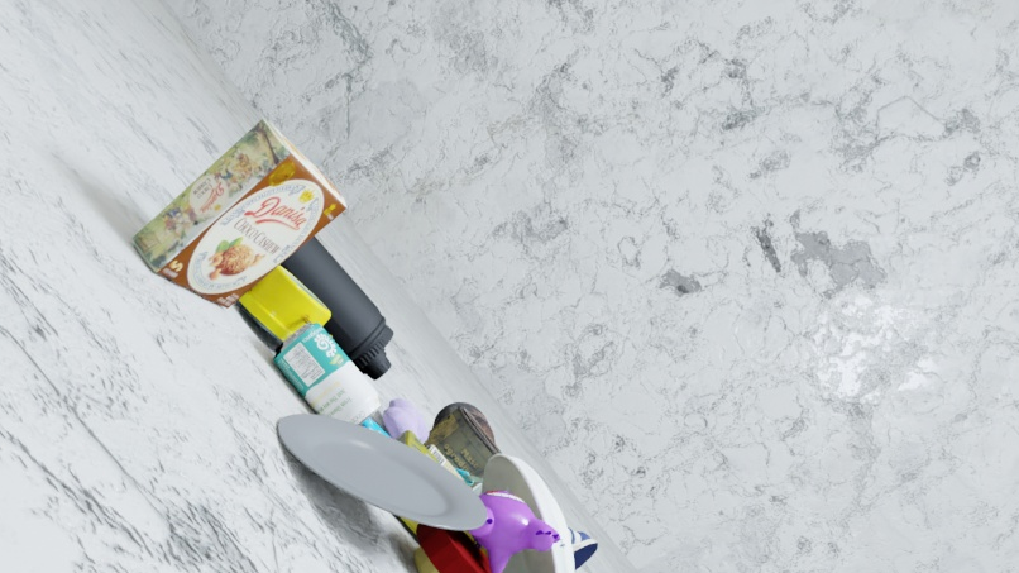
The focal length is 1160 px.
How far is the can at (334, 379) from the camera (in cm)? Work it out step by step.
Endpoints: (289, 337), (366, 420)
Actual size ≈ 10.3 cm
Apparent size = √((366 − 289)² + (420 − 337)²) = 113 px
Distance from the camera = focal length × actual size ÷ apparent size = 1160 × 10.3 ÷ 113 = 105.7 cm
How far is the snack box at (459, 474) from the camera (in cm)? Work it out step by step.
Endpoints: (412, 431), (412, 535)
Actual size ≈ 10.0 cm
Apparent size = 535 − 431 = 104 px
Distance from the camera = focal length × actual size ÷ apparent size = 1160 × 10.0 ÷ 104 = 111.5 cm
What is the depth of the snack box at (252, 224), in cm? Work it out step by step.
Endpoints: (171, 282), (305, 157)
Actual size ≈ 15.3 cm
Apparent size = √((305 − 171)² + (282 − 157)²) = 183 px
Distance from the camera = focal length × actual size ÷ apparent size = 1160 × 15.3 ÷ 183 = 97.0 cm
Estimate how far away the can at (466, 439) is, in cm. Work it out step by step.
Endpoints: (440, 409), (497, 454)
Actual size ≈ 8.8 cm
Apparent size = √((497 − 440)² + (454 − 409)²) = 73 px
Distance from the camera = focal length × actual size ÷ apparent size = 1160 × 8.8 ÷ 73 = 139.8 cm
